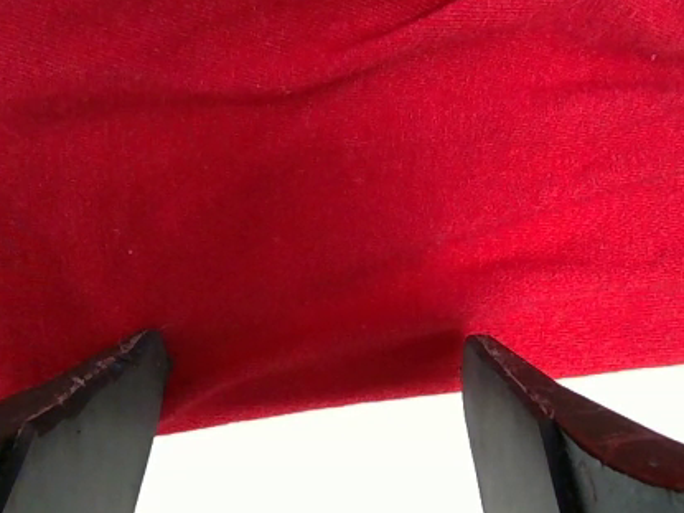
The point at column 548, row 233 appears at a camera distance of 6.1 inches.
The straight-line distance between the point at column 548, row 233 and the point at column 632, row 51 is 1.8 inches.
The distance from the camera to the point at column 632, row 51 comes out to 5.8 inches.
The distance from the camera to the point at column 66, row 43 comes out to 5.4 inches.
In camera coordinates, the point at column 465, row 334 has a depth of 6.3 inches.
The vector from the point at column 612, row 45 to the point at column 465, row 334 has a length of 2.9 inches.
